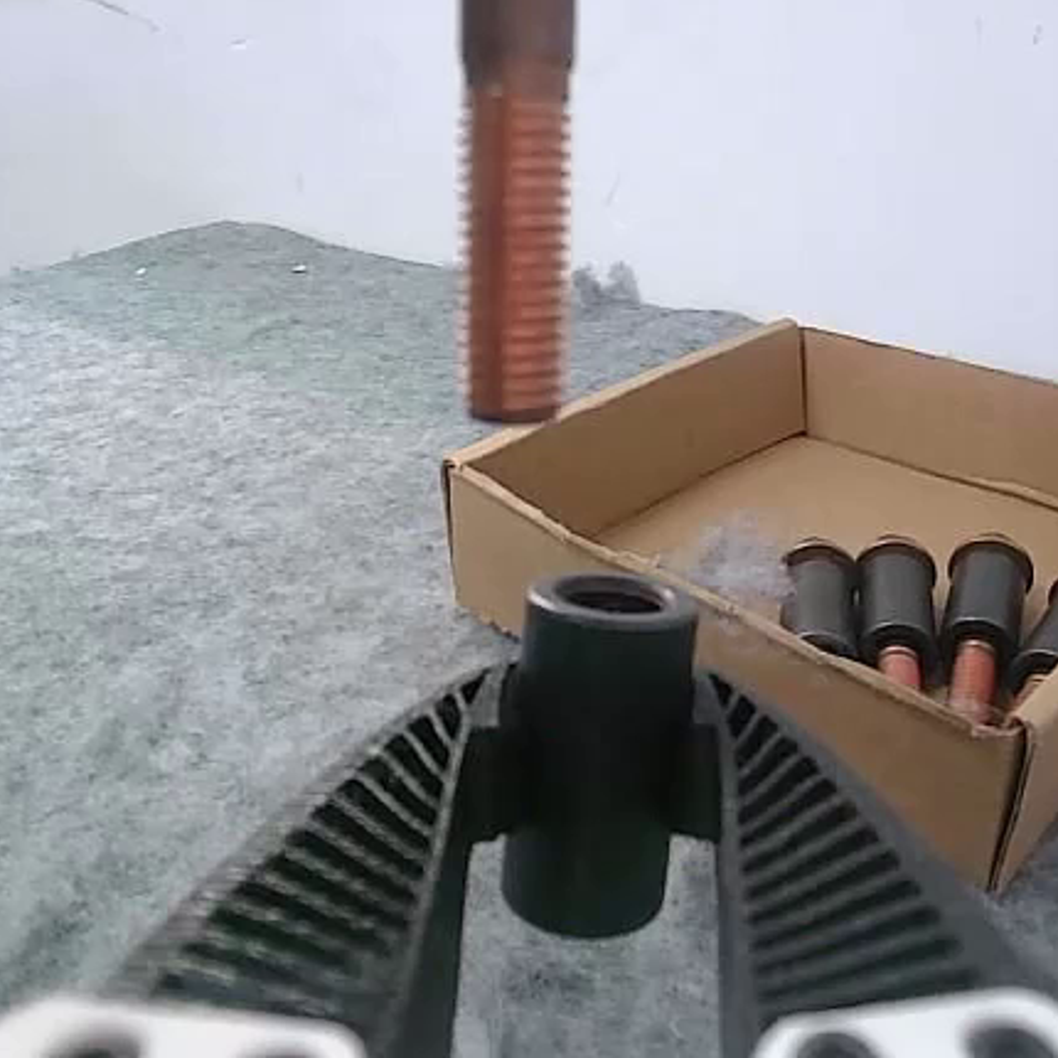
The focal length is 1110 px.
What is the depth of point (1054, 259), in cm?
40.9
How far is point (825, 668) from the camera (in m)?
0.202
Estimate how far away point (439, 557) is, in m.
0.305
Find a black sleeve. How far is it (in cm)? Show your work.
Position in the image: (594, 823)
Endpoints: (593, 939), (601, 575)
Span in the image = sqrt((601 - 593)^2 + (939 - 575)^2) = 364 px
Real span: about 3.9 cm
Depth = focal length * real span / span in the image = 1110 * 3.9 / 364 = 11.9 cm
